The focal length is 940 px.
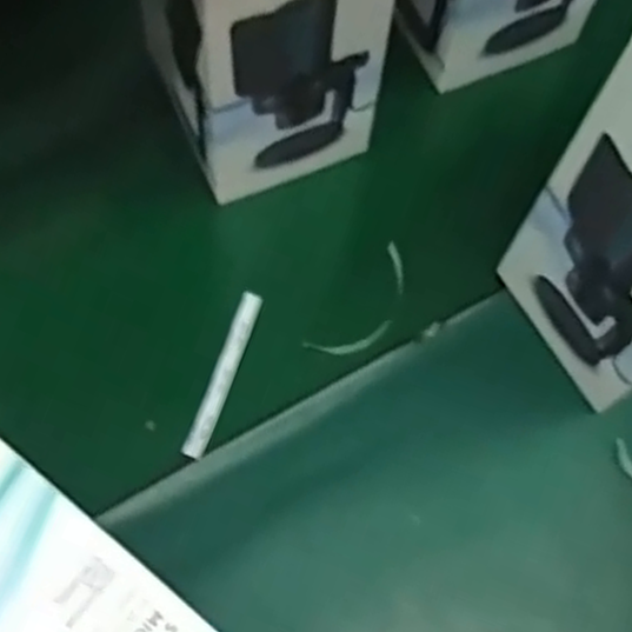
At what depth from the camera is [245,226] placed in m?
0.72

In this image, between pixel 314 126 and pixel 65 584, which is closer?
pixel 65 584

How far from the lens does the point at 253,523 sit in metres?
0.58

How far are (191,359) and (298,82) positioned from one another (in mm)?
238

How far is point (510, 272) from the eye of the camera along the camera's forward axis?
25.02 inches

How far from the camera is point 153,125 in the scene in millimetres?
727

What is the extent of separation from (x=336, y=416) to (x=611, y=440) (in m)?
0.17

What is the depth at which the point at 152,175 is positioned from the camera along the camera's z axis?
0.72 metres

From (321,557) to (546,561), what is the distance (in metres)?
0.14

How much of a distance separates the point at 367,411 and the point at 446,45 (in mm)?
275

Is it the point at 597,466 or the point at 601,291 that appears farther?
the point at 597,466

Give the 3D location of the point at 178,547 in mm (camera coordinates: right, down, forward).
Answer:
(-84, 141, 559)

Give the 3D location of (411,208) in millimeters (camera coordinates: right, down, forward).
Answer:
(79, -89, 813)

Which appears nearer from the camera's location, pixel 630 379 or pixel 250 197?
pixel 630 379

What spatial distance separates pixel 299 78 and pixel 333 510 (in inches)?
10.58

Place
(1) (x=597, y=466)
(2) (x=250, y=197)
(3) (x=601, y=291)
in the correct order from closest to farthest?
(3) (x=601, y=291), (1) (x=597, y=466), (2) (x=250, y=197)

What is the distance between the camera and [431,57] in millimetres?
721

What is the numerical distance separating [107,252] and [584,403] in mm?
350

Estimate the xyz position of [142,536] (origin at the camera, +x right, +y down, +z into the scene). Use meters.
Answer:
(-0.105, 0.133, 0.554)

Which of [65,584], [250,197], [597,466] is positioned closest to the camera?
[65,584]

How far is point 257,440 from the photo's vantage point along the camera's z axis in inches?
23.80

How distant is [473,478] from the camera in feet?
1.98

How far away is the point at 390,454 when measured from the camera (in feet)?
1.98
